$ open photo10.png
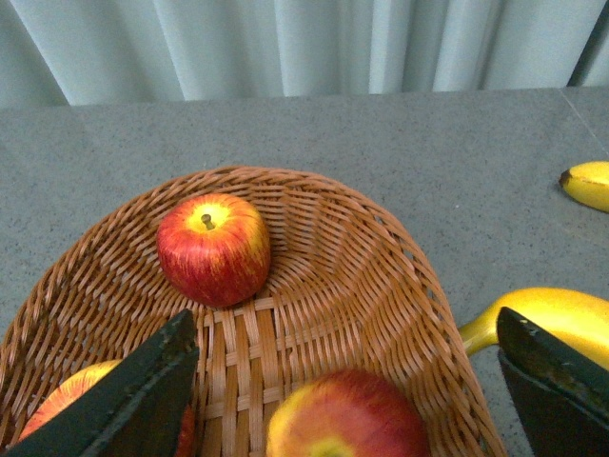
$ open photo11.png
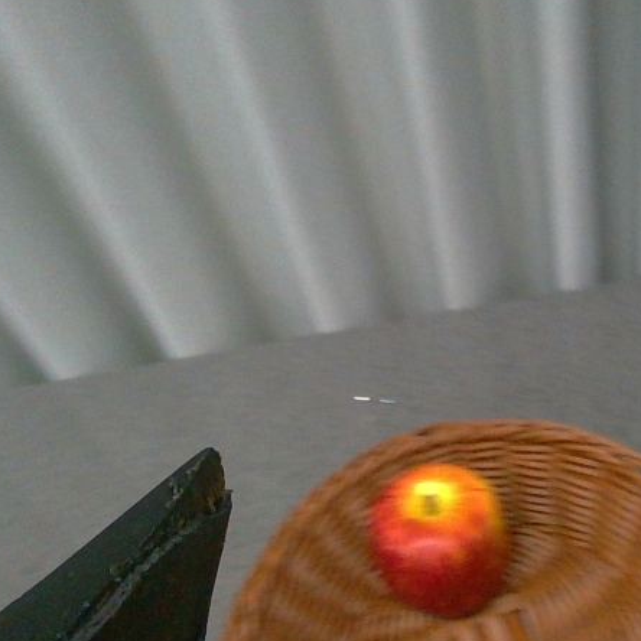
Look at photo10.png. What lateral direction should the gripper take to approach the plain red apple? left
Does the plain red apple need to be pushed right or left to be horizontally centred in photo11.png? left
